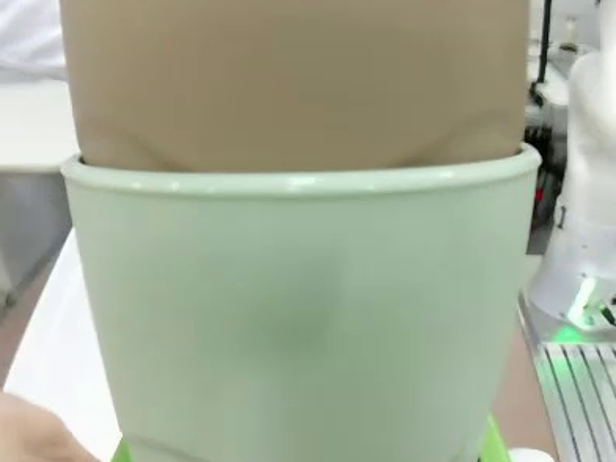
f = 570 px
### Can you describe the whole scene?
Two stacked cup-like containers, a tan one inside a pale green one, fill most of the view. Bright green parts show at the lower edge, and a blurry skin-toned shape is in the bottom left corner. On the right there is white equipment with a glowing green light beside a grooved metallic surface.

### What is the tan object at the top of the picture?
It looks like a cup or similar container.

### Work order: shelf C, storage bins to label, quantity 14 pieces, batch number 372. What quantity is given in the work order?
14 pieces

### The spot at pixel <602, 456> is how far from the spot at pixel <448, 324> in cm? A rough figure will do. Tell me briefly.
Somewhere around 71 cm.

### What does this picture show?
It shows a close-up of a tan cup-like container sitting inside a pale mint green one, with a bright workspace behind them.

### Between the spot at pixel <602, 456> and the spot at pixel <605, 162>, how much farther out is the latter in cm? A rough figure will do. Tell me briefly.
By about 13 cm.

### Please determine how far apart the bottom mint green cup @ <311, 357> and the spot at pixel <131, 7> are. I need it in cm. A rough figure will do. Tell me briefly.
Just about 5 cm.

